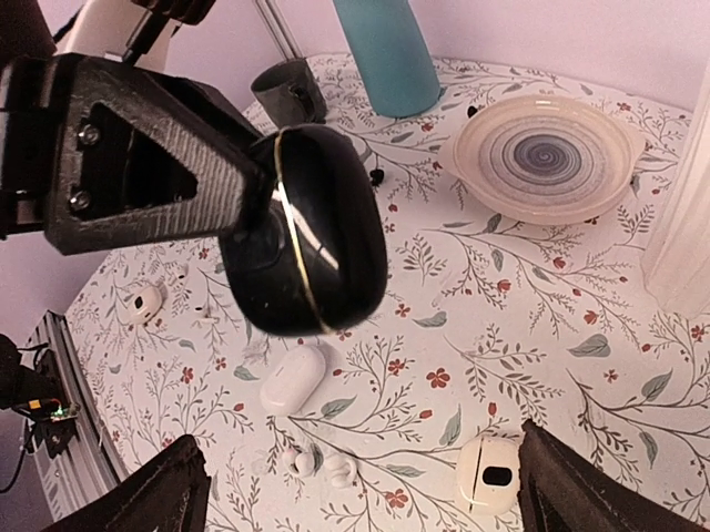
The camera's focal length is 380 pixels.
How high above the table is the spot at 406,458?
~0.000 m.
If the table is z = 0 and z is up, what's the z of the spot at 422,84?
~0.040 m.
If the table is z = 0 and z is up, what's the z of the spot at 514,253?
~0.000 m.
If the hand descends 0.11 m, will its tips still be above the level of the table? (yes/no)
Yes.
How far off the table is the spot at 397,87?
~0.050 m.
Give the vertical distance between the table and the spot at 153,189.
~0.227 m.
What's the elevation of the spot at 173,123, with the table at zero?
~0.249 m.
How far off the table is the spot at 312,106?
~0.034 m.
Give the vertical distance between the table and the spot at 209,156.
~0.240 m.
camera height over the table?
~0.279 m.
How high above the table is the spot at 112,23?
~0.281 m.
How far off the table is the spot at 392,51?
~0.099 m.
